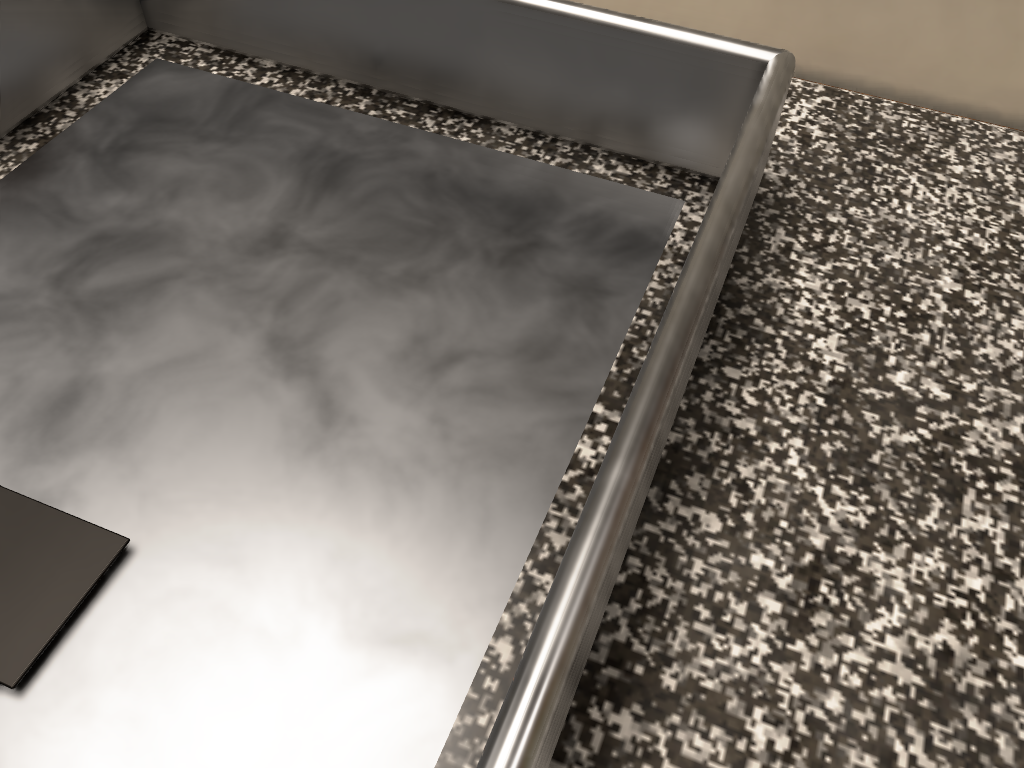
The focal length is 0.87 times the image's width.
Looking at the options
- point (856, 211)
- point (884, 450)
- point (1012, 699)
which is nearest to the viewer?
point (1012, 699)

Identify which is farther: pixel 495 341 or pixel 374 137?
pixel 374 137

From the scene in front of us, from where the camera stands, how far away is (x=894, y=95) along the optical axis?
2236mm

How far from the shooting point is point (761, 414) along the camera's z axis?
44.2 cm

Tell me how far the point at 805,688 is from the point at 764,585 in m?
0.04

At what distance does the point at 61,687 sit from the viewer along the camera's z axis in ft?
1.12

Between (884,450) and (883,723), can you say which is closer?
(883,723)

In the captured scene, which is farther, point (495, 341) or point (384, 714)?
point (495, 341)

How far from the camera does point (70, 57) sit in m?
0.59

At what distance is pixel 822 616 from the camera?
0.37 meters

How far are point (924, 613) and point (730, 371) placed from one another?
14.5 cm

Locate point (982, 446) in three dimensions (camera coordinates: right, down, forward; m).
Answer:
(0.227, 0.030, 0.434)

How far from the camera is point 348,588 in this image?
1.225 ft

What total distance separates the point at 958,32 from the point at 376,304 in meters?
2.09

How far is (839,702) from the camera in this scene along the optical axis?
35.0 cm

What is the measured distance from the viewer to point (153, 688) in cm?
34.4

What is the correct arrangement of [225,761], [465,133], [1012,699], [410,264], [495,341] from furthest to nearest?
[465,133], [410,264], [495,341], [1012,699], [225,761]

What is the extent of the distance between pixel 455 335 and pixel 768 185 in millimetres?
233

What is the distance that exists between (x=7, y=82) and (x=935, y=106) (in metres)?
2.20

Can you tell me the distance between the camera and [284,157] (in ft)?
1.84

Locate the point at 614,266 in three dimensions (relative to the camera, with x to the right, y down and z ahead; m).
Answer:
(0.058, -0.066, 0.508)

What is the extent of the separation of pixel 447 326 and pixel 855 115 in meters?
0.34

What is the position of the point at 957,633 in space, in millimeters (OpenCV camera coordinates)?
(183, 103, 370)
